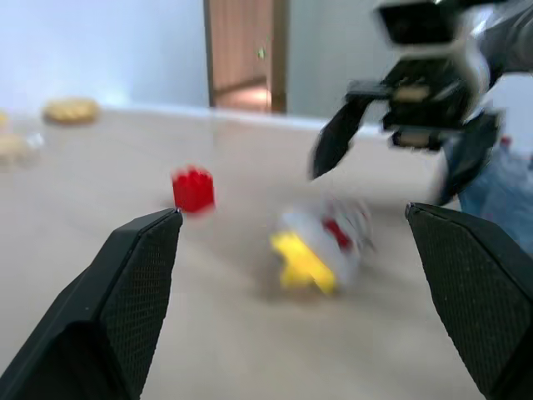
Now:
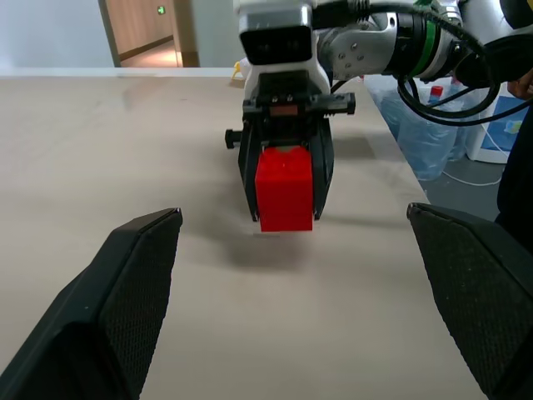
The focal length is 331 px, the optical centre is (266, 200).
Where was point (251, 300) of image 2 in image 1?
[272, 376]
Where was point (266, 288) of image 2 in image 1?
[290, 367]
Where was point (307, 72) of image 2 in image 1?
moved
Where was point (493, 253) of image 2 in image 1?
on the gripper
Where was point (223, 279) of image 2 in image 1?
[251, 346]
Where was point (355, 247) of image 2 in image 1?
[393, 342]
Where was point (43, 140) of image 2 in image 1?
[133, 172]
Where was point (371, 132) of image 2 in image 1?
hidden
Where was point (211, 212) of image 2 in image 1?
[258, 271]
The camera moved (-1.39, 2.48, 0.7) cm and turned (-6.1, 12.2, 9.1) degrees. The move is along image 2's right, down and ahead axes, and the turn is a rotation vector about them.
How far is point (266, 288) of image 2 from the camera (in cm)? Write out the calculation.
In image 1: (290, 367)
Lens distortion: small
Without the rotation = (290, 367) rotated by (6.1, -12.2, -9.1) degrees = (242, 325)
Shift in y = 325 - 288 = 37 px
Pixels from centre = 325 - 200 = 125 px
Depth = (focal length × move down - pixels from centre × move ahead) / shift = (331 × 2.48 - 125 × 0.7) / 37 = (820.88 - 87.5) / 37 = 733.38 / 37 = 19.8 cm
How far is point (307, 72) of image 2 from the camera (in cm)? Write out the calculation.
In image 1: it moved, so can't triangulate
Depth ≈ 22.1 cm
